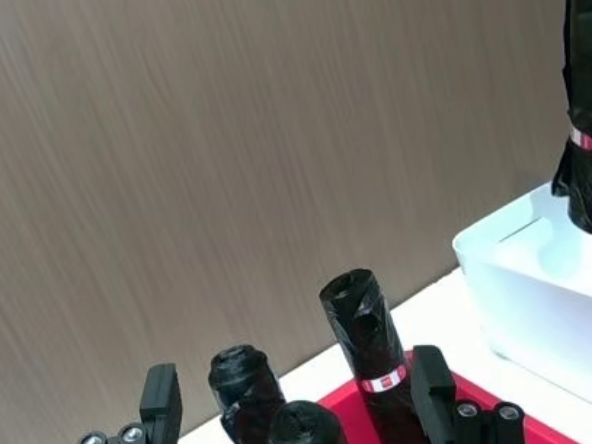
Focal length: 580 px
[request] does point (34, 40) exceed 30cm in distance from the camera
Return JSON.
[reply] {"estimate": true}
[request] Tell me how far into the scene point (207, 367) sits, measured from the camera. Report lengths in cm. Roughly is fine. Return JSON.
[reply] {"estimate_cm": 58}
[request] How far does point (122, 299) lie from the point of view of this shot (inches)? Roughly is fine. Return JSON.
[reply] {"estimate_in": 21}
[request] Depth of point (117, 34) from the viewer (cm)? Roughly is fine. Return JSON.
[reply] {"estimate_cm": 48}
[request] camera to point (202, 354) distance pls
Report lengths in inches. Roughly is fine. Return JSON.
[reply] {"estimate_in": 23}
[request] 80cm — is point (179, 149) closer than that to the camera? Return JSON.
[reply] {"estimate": true}
